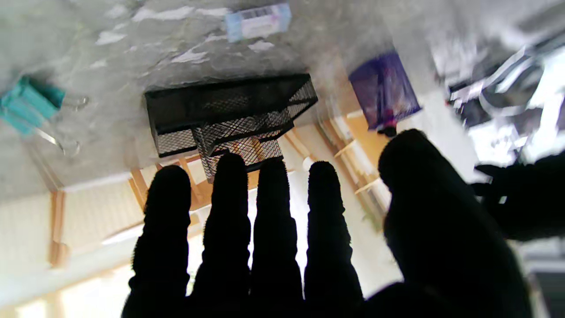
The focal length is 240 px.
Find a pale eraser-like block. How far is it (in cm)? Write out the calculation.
Pixel: (258, 21)
Edge pixels: (225, 29), (291, 16)
Span in the image = √((291 - 225)² + (29 - 16)²) = 67 px
True span ≈ 5.6 cm
Depth = focal length · true span / span in the image = 240 · 5.6 / 67 = 20.1 cm
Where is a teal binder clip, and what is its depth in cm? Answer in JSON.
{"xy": [26, 104], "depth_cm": 17.4}
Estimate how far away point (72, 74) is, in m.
0.18
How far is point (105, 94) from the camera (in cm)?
21.6
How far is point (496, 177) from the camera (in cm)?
27.9
